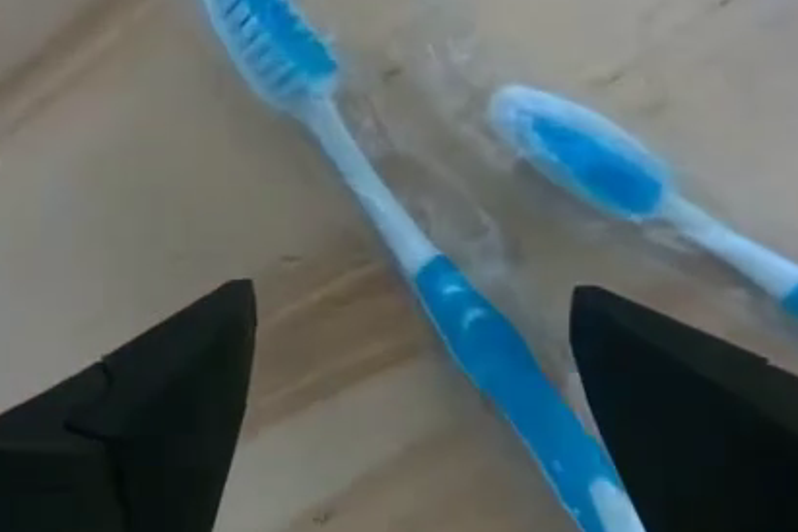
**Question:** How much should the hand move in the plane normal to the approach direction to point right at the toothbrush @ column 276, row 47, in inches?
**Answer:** It's 1.0 inches to the left and 1.7 inches up in the gripper's frame.

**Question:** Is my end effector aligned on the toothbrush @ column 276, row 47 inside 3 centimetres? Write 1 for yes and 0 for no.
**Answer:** 0

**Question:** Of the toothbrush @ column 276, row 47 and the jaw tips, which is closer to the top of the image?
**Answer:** The toothbrush @ column 276, row 47 is closer to the top edge than the jaw tips.

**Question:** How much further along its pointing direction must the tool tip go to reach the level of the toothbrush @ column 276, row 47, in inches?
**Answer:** Still 0.8 inches.

